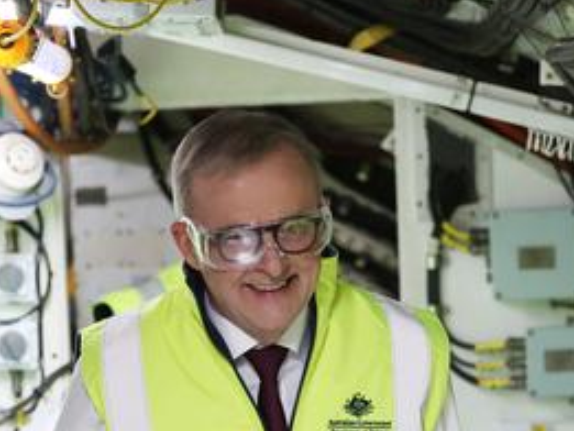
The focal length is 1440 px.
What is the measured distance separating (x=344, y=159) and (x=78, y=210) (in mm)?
1242

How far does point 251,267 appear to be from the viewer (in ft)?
8.97

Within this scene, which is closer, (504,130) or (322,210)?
(322,210)

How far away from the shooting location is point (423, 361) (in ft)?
9.22

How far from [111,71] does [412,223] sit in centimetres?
116

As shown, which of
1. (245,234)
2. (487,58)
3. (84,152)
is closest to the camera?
(245,234)

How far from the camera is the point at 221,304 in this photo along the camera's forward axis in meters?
2.79

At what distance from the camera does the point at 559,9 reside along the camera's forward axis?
3.35 m

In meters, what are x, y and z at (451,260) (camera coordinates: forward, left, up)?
(4.74, -0.54, -0.15)

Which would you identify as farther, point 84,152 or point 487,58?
point 84,152

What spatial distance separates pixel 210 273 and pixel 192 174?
0.20m

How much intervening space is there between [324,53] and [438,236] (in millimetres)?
792

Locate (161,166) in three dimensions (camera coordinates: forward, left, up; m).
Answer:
(5.92, 0.51, 0.20)

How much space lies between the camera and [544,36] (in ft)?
12.1

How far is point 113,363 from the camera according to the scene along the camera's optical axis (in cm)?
274

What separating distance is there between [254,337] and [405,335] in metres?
0.30

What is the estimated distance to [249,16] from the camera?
182 inches

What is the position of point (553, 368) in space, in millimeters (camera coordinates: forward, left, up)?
(4621, -847, -487)

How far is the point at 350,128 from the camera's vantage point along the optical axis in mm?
6261

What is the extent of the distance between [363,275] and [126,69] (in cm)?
180

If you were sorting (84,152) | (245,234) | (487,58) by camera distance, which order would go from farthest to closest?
(84,152) → (487,58) → (245,234)

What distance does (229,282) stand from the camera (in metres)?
2.76

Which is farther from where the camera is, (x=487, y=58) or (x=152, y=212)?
(x=152, y=212)
